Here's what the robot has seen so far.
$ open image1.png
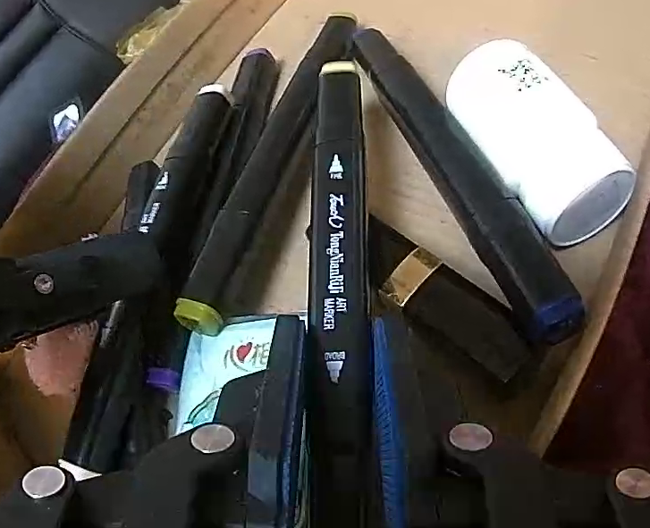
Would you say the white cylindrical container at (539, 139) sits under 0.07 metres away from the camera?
No.

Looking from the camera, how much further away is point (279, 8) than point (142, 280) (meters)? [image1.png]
0.113 metres.

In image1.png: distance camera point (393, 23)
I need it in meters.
0.221 metres.

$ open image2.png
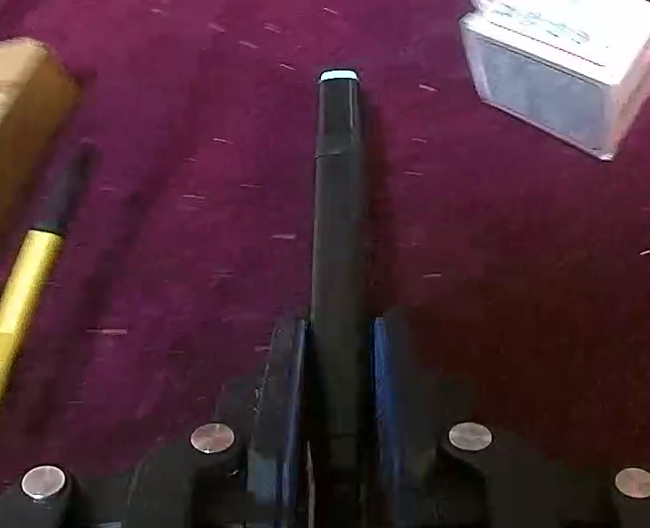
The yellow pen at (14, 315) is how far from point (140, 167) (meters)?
0.078 metres.

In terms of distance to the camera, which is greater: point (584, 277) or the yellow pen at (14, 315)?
The yellow pen at (14, 315).

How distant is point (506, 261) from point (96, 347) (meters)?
0.133 metres.

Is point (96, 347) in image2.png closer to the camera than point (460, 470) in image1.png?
No.

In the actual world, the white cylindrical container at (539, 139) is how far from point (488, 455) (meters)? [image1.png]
0.087 metres.

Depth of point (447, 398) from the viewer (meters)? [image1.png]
0.094 metres.

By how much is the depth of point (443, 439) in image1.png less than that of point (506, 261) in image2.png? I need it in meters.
0.057 metres.

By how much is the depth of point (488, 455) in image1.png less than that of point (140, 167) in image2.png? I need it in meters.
0.129 metres.

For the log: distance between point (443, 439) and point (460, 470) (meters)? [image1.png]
0.006 metres.

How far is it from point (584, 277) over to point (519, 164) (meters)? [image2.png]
0.040 metres.

